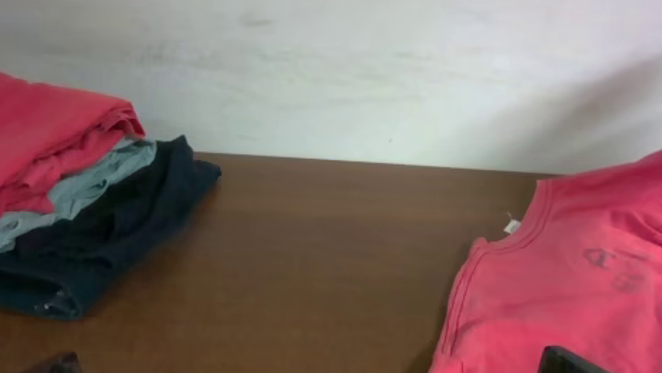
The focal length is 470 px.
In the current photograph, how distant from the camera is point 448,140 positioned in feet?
2.09

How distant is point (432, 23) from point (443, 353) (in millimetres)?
397

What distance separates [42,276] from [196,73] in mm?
326

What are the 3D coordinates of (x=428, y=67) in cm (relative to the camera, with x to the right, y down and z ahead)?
(12.1, -14.7, 59.2)

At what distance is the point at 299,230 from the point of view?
0.47 m

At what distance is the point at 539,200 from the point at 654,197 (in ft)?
0.38

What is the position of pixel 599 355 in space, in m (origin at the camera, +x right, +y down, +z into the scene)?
(0.199, 0.125, 0.341)

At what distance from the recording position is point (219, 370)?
0.988ft

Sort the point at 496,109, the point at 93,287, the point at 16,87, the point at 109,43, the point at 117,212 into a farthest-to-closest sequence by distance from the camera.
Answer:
the point at 496,109, the point at 109,43, the point at 16,87, the point at 117,212, the point at 93,287

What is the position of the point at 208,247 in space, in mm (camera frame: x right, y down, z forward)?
(-114, 57, 425)

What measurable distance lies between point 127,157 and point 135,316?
0.17 m

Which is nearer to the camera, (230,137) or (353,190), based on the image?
(353,190)

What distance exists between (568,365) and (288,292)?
12.29 inches

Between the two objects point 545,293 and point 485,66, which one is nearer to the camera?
point 545,293

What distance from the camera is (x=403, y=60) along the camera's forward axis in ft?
1.92

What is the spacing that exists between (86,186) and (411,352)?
306 millimetres

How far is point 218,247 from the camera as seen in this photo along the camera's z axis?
42.6 centimetres

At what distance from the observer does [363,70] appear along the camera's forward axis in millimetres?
588

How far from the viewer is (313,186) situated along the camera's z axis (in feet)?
1.84

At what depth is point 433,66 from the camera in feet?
1.94

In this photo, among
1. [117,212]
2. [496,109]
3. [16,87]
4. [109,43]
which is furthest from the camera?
[496,109]

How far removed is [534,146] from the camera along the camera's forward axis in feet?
2.12
